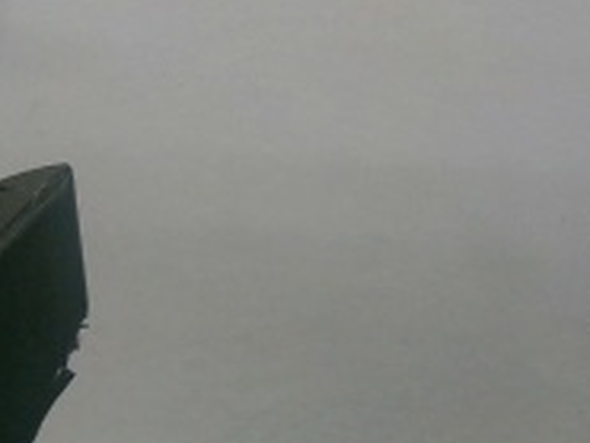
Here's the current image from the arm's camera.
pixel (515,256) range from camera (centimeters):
17.7
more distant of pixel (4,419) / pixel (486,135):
pixel (486,135)
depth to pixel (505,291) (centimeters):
17.2
